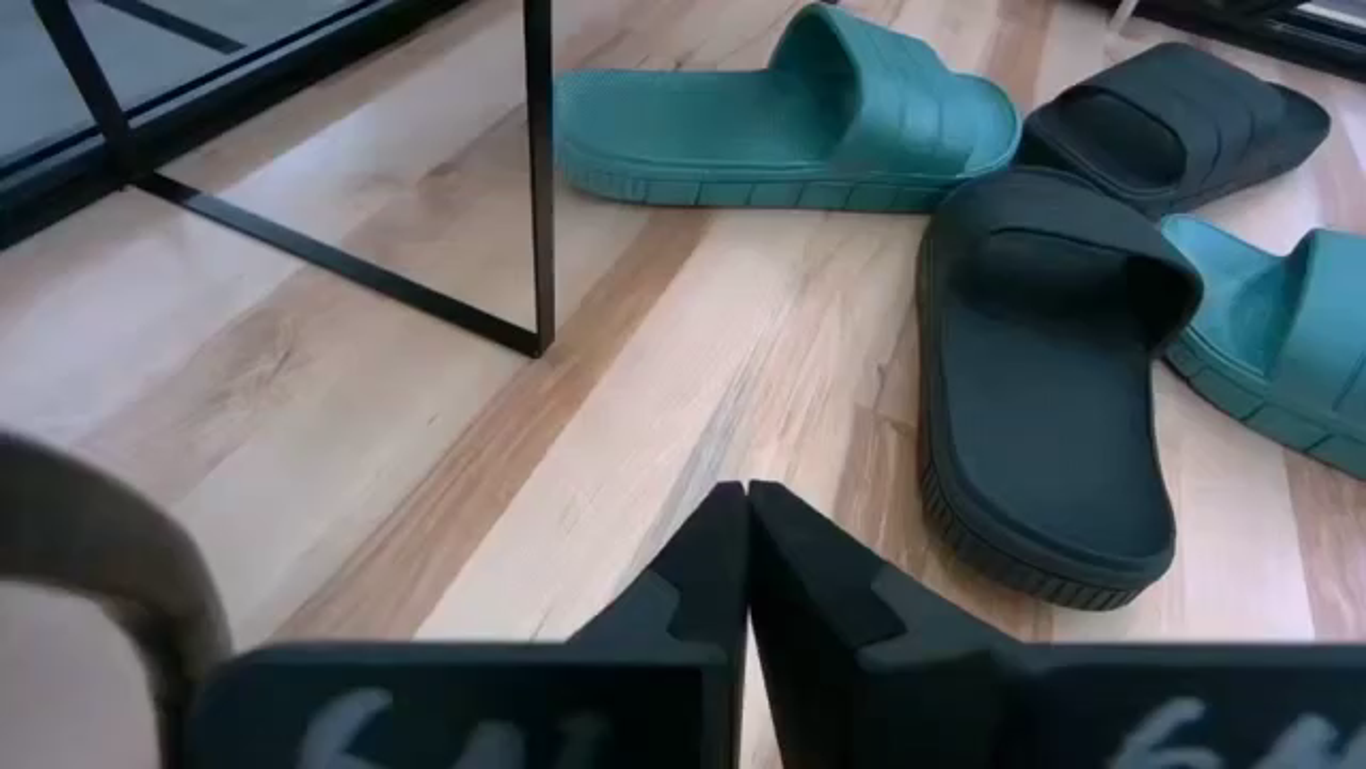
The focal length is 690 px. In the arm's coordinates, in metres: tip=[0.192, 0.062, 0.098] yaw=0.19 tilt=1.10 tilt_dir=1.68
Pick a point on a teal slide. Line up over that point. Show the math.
Teal slide: pixel (850, 129)
Going straight down, the gripper lands at: (665, 725)
Error right in the picture ≈ 0.074 m
Error up in the picture ≈ 0.246 m
Picture right, in the arm's axes = (cos(yaw), sin(yaw)) = (cos(0.19), sin(0.19)) = (0.982, 0.189)
Picture up, in the arm's axes = (-sin(yaw), cos(yaw)) = (-0.189, 0.982)
Move = error right * picture right + error up * picture up = 0.074 * (0.982, 0.189) + 0.246 * (-0.189, 0.982) = (0.026, 0.256) m
Goal = tip + move = (0.192, 0.062) + (0.026, 0.256) = (0.218, 0.318) m
Length of the move = sqrt(0.026^2 + 0.256^2) = 0.257 m
Lined up already (within 0.02 m)? 0.257 >= 0.02, so no
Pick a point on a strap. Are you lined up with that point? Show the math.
Strap: pixel (1315, 370)
Going straight down, the gripper lands at: (665, 725)
Error right in the picture ≈ 0.249 m
Error up in the picture ≈ 0.128 m
Picture right, in the arm's axes = (cos(yaw), sin(yaw)) = (cos(0.19), sin(0.19)) = (0.982, 0.189)
Picture up, in the arm's axes = (-sin(yaw), cos(yaw)) = (-0.189, 0.982)
Move = error right * picture right + error up * picture up = 0.249 * (0.982, 0.189) + 0.128 * (-0.189, 0.982) = (0.220, 0.173) m
Goal = tip + move = (0.192, 0.062) + (0.220, 0.173) = (0.412, 0.235) m
Length of the move = sqrt(0.220^2 + 0.173^2) = 0.280 m
Lined up (within 0.02 m)? 0.280 >= 0.02, so no
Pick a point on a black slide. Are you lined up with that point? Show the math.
Black slide: pixel (1174, 129)
Going straight down, the gripper lands at: (665, 725)
Error right in the picture ≈ 0.253 m
Error up in the picture ≈ 0.283 m
Picture right, in the arm's axes = (cos(yaw), sin(yaw)) = (cos(0.19), sin(0.19)) = (0.982, 0.189)
Picture up, in the arm's axes = (-sin(yaw), cos(yaw)) = (-0.189, 0.982)
Move = error right * picture right + error up * picture up = 0.253 * (0.982, 0.189) + 0.283 * (-0.189, 0.982) = (0.195, 0.326) m
Goal = tip + move = (0.192, 0.062) + (0.195, 0.326) = (0.387, 0.388) m
Length of the move = sqrt(0.195^2 + 0.326^2) = 0.380 m
Lined up (within 0.02 m)? 0.380 >= 0.02, so no
